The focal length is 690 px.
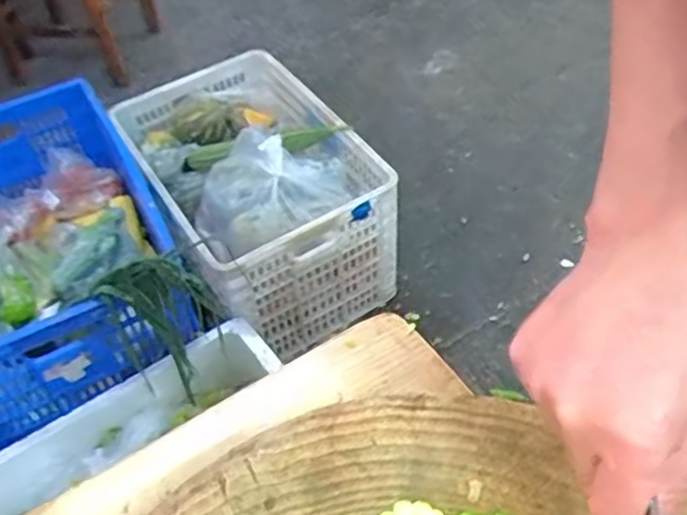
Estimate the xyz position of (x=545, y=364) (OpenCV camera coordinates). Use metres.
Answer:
(0.085, 0.045, 0.292)

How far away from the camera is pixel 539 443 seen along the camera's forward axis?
15.46 inches

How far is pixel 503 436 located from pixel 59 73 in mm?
2183

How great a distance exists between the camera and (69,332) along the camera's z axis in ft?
3.643

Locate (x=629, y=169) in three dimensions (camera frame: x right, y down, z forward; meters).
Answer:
(0.129, -0.040, 0.313)

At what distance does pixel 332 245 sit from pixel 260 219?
14.6 cm

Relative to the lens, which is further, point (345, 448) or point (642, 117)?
point (345, 448)

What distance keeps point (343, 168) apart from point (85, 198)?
0.569 metres

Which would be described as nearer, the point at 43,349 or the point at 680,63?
the point at 680,63

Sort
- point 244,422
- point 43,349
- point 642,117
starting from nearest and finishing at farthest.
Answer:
point 642,117
point 244,422
point 43,349

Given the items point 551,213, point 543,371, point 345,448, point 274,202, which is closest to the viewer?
point 543,371

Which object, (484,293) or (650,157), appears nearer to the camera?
(650,157)

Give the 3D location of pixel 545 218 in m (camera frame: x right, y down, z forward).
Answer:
(0.487, -0.095, 1.667)

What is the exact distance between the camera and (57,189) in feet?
4.848

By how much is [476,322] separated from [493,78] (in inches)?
32.01

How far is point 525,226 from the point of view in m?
1.668

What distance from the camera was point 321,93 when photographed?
80.13 inches

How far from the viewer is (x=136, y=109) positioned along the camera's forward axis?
4.746 feet

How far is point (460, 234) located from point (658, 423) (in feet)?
4.657

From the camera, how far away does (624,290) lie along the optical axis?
0.942 ft

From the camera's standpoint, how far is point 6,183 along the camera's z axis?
149.5 cm

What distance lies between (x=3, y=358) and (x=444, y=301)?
2.928 feet

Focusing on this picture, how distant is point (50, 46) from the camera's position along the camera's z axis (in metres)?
2.035
